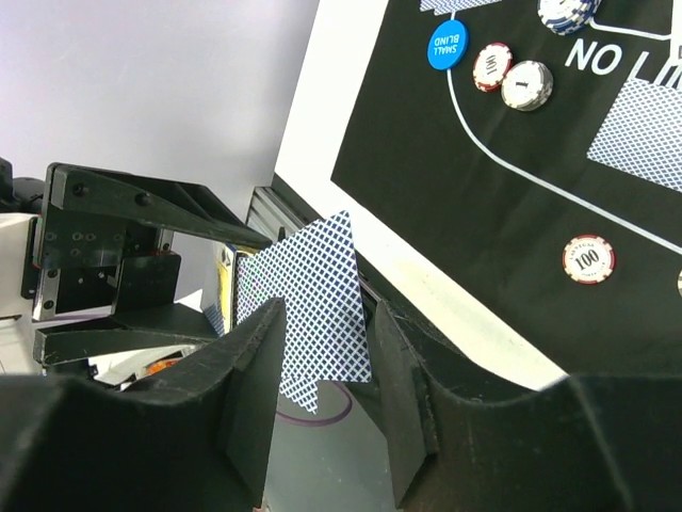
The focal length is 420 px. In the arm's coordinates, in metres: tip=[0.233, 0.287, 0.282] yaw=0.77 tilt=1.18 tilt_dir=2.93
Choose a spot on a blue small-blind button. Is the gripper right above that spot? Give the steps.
Blue small-blind button: at (448, 43)
Where the gripper would land: (627, 282)
Error right in the image: about -0.163 m
Error up in the image: about 0.246 m
Image right, in the arm's axes = (cos(yaw), sin(yaw)) = (cos(0.77), sin(0.77)) = (0.718, 0.696)
Image up, in the arm's axes = (-sin(yaw), cos(yaw)) = (-0.696, 0.718)
Move = error right * image right + error up * image up = -0.163 * (0.718, 0.696) + 0.246 * (-0.696, 0.718) = (-0.288, 0.063) m
Target = tip + move = (0.233, 0.287) + (-0.288, 0.063) = (-0.055, 0.350) m
Distance to move = sqrt((-0.288)^2 + 0.063^2) = 0.295 m
Lined up (within 0.02 m)? 0.295 >= 0.02, so no
